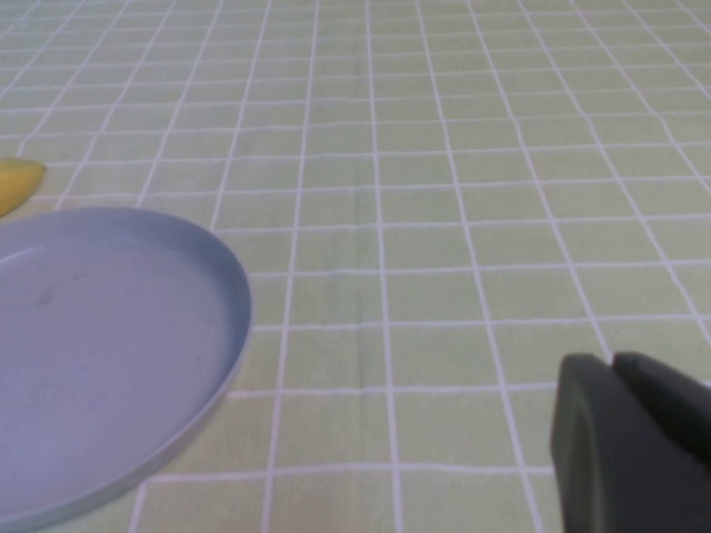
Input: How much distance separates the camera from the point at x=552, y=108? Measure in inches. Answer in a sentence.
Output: Judging by eye, the point at x=552, y=108 is 19.1 in from the camera.
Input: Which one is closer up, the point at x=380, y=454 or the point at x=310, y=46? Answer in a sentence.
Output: Between the point at x=380, y=454 and the point at x=310, y=46, the one more in the foreground is the point at x=380, y=454.
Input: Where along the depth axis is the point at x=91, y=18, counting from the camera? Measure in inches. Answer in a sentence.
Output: The camera sees the point at x=91, y=18 at a depth of 25.8 in.
